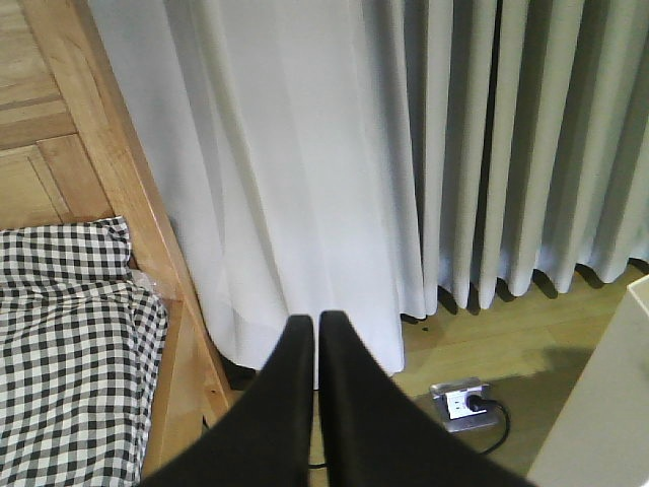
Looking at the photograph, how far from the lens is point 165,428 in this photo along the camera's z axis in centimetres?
71.3

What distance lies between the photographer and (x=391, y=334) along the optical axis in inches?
43.96

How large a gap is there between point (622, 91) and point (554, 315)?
0.575 meters

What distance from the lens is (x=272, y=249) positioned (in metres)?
0.932

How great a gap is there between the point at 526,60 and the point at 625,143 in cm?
34.4

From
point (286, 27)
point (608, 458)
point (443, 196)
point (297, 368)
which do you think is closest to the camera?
point (297, 368)

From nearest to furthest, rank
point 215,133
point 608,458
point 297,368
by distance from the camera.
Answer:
point 297,368, point 608,458, point 215,133

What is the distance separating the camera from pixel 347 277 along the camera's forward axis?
103.5 cm

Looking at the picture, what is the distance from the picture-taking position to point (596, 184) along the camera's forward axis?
1221mm

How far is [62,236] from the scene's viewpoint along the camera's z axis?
805 millimetres

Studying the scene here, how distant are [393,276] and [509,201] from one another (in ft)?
1.243

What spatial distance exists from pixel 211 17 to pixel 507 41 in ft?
1.799

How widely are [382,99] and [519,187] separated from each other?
16.84 inches

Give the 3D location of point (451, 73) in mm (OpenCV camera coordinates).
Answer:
(281, -303, 1032)

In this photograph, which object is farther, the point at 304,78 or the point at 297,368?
the point at 304,78

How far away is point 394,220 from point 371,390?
1072mm

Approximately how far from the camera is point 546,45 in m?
0.980

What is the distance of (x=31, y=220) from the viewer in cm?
82.1

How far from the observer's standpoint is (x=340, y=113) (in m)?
0.881

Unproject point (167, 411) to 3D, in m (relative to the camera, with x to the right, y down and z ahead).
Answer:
(-0.213, 0.277, 0.737)

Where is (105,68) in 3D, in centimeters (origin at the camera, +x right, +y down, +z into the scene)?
(-30.0, -22.1, 72.8)

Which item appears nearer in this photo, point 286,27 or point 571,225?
point 286,27

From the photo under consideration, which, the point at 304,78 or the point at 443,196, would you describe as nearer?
the point at 304,78
